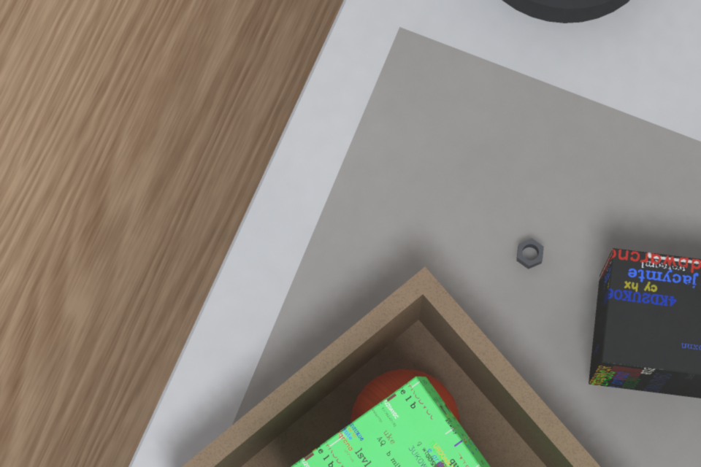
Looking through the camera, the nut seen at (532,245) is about 1.4 m away.
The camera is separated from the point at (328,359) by 1.3 m.
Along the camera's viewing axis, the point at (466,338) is 1.3 m out.
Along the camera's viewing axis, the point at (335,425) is 1.4 m out.
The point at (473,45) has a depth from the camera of 1.4 m.
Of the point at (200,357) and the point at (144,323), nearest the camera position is the point at (200,357).
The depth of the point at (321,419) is 1.4 m.
